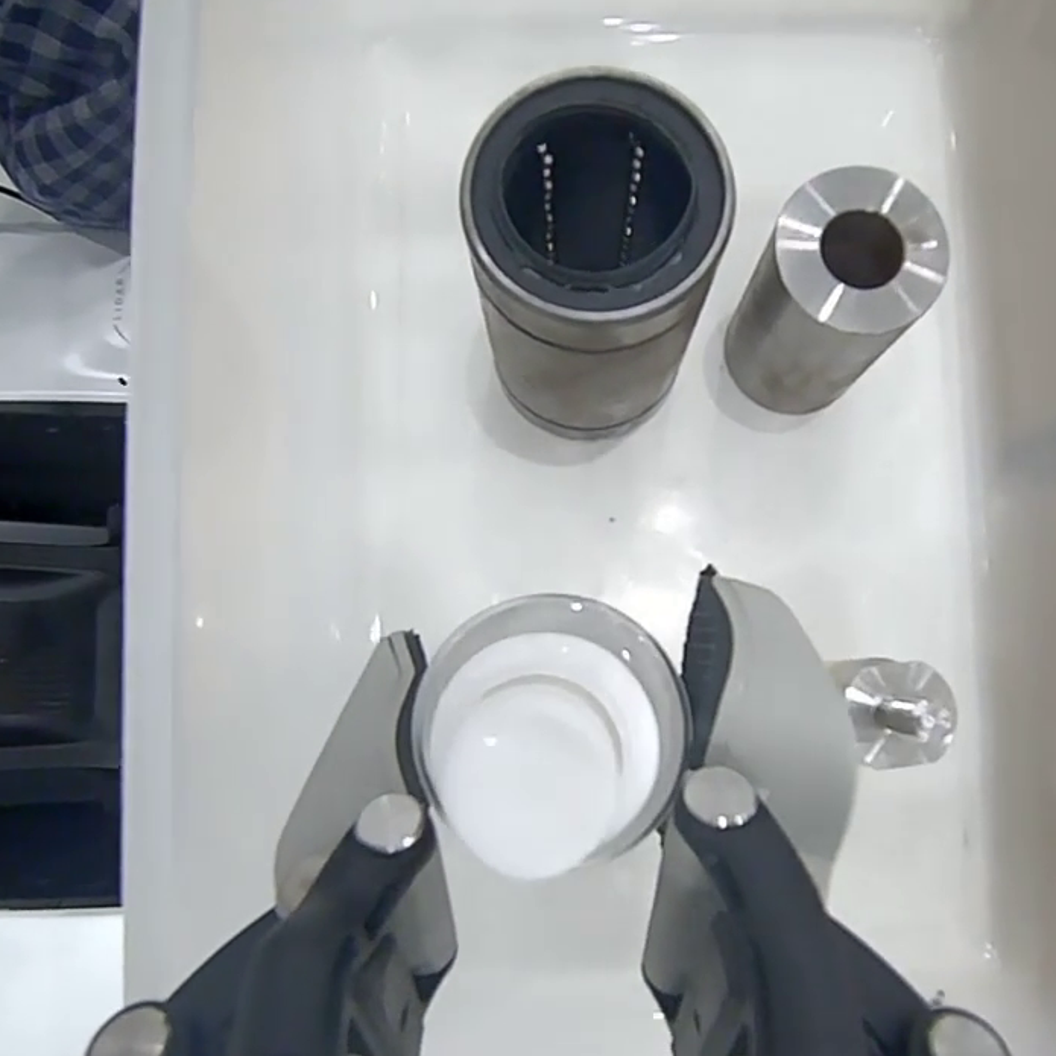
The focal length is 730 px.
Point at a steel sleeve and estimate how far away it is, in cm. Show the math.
Location: (833, 292)
Opposite edges: (772, 232), (888, 348)
Apparent size = √((888 - 772)² + (348 - 232)²) = 164 px
Real size ≈ 3.5 cm
Distance = focal length · real size / apparent size = 730 · 3.5 / 164 = 15.6 cm
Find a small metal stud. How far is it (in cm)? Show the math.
Location: (897, 711)
Opposite edges: (889, 659), (906, 768)
Apparent size = √((906 - 889)² + (768 - 659)²) = 110 px
Real size ≈ 2.4 cm
Distance = focal length · real size / apparent size = 730 · 2.4 / 110 = 15.9 cm
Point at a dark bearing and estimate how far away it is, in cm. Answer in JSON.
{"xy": [594, 274], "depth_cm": 13.0}
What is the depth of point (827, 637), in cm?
20.0
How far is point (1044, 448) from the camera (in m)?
0.176
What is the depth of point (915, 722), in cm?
14.9
